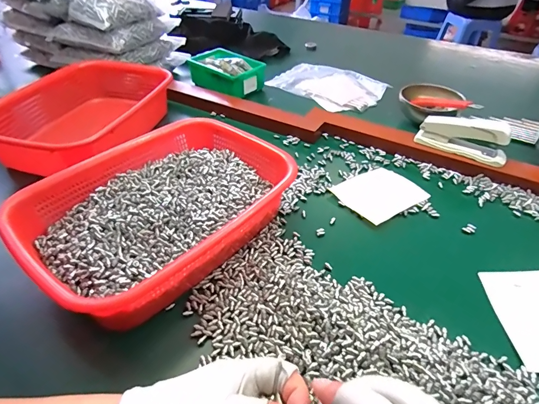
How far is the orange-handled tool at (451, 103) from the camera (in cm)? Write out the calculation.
Opposite edges: (410, 102), (483, 106)
Actual size parallel to the image plane ≈ 12.7 cm
Apparent size = sqrt((483 - 410)^2 + (106 - 102)^2) = 73 px
Focal length ≈ 350 px
Depth = focal length * actual size / apparent size = 350 * 12.7 / 73 = 60.9 cm
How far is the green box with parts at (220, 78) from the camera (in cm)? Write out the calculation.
Opposite edges: (187, 60), (264, 83)
Actual size parallel to the image plane ≈ 17.0 cm
Apparent size = sqrt((264 - 187)^2 + (83 - 60)^2) = 80 px
Depth = focal length * actual size / apparent size = 350 * 17.0 / 80 = 74.4 cm
